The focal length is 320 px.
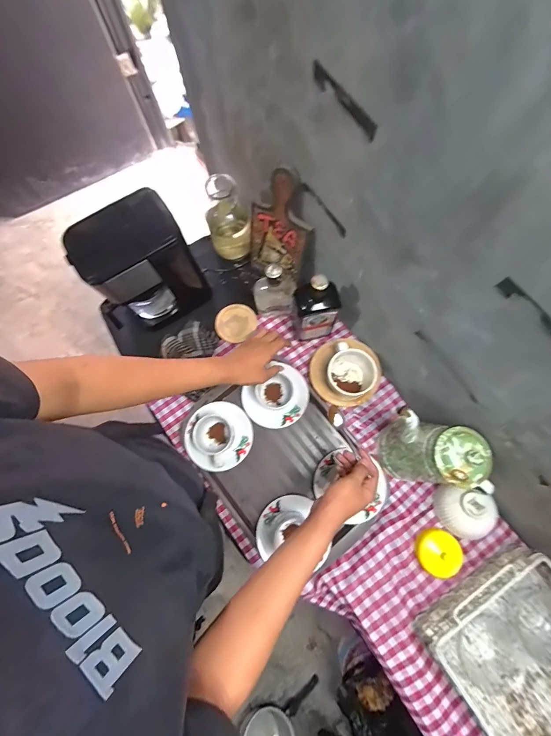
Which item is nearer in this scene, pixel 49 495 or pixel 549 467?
pixel 49 495

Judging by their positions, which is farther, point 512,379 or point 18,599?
point 512,379

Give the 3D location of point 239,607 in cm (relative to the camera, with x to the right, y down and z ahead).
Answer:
(-4.5, 30.1, 40.0)

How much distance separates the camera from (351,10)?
1.047 ft

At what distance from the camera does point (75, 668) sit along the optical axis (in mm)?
176

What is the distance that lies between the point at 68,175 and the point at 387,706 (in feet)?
9.109

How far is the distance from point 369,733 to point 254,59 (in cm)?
177.5

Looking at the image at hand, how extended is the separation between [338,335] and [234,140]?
50.9 cm

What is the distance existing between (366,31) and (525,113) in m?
0.195

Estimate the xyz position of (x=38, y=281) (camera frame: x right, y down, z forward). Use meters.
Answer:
(-1.209, -0.441, 1.618)

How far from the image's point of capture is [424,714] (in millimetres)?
555

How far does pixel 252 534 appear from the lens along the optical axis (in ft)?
2.174

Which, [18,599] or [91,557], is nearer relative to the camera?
[18,599]

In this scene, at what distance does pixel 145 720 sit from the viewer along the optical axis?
7.99 inches

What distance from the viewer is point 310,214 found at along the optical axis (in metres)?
0.616

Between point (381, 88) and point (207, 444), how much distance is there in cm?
64.8

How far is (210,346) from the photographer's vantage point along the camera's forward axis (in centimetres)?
72.9

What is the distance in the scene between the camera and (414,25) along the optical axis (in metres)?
0.275

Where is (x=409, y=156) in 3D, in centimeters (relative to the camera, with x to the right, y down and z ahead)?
(14.7, -23.1, 34.6)

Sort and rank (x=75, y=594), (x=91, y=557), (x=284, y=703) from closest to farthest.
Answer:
(x=75, y=594) < (x=91, y=557) < (x=284, y=703)

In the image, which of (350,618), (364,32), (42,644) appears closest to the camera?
(42,644)

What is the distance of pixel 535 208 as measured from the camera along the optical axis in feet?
0.884

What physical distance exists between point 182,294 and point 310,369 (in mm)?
390
